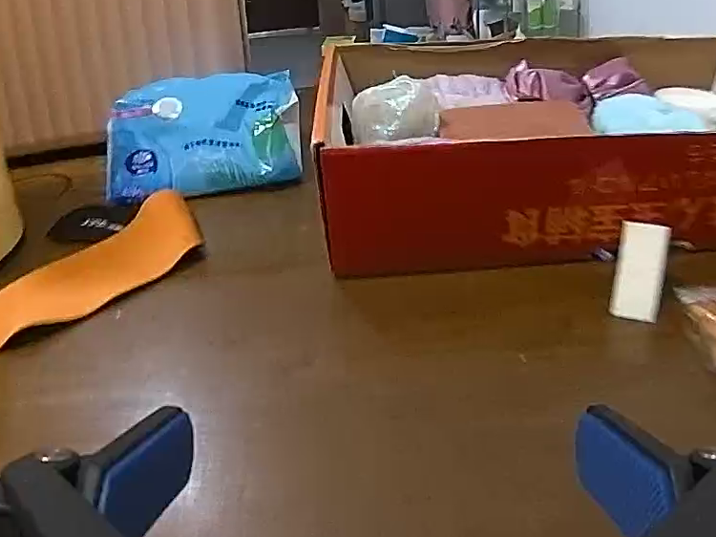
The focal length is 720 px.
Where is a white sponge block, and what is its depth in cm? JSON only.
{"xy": [638, 269], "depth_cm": 30.9}
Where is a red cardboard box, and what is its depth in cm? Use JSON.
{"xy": [600, 200], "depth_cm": 33.9}
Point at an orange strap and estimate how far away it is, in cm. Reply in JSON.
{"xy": [28, 300], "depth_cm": 34.2}
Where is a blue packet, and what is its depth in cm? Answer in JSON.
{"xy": [204, 135], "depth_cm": 44.4}
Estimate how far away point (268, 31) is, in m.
4.625
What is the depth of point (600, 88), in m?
0.501
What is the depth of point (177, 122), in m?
0.442
